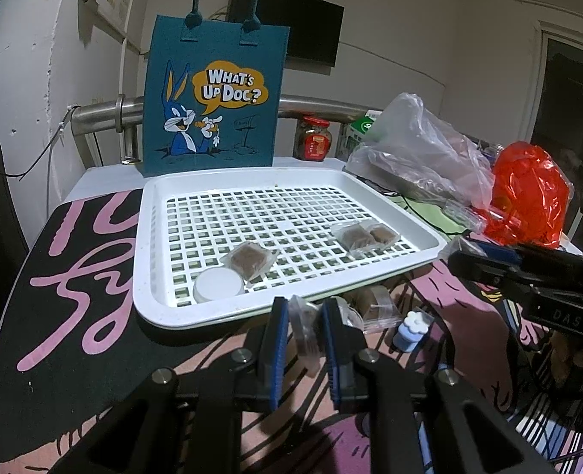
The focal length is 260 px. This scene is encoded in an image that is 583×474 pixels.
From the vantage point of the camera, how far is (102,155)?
0.53m

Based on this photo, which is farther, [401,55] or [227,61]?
[401,55]

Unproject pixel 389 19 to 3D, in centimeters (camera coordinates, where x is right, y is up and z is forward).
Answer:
(70.5, 164.2, 136.9)

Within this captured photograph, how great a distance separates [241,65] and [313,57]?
4.137ft

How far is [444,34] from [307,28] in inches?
59.22

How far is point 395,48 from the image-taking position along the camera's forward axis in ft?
5.04

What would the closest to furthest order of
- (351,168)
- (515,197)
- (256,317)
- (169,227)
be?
(256,317), (169,227), (515,197), (351,168)

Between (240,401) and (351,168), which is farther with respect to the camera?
(351,168)

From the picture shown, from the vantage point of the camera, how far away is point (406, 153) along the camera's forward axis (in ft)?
1.46

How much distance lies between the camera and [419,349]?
0.579ft

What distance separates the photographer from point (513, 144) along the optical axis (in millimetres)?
335

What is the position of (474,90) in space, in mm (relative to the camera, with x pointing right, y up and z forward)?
(1655, 1349, 1686)

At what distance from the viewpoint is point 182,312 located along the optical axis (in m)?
0.14

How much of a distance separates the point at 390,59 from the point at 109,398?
7.360 ft

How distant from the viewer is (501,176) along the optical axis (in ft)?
1.18

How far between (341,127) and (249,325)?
0.60 meters

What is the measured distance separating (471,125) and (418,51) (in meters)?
0.83

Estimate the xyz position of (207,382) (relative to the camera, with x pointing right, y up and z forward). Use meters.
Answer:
(-0.025, -0.041, 0.064)

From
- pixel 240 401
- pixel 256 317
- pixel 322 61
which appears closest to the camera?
pixel 240 401

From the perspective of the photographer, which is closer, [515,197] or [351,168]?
[515,197]

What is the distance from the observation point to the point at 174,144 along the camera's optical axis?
1.331 ft

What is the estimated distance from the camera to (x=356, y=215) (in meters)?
0.34

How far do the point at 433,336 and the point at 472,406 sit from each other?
0.16m
